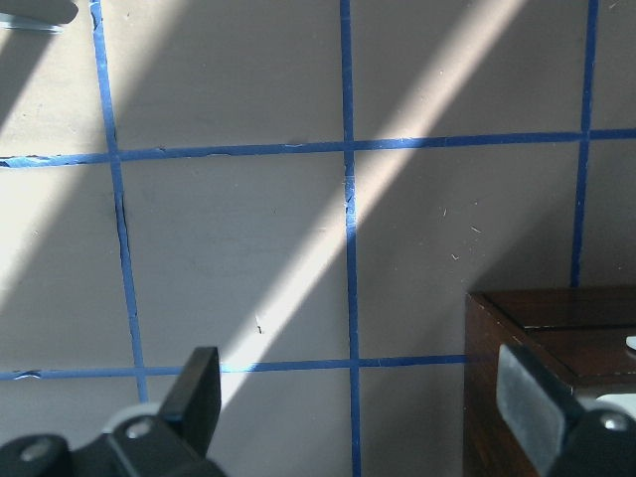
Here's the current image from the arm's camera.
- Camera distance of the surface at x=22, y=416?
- ~52.7 centimetres
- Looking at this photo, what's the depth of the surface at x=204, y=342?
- ~51.0 centimetres
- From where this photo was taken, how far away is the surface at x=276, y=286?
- ~49.7 centimetres
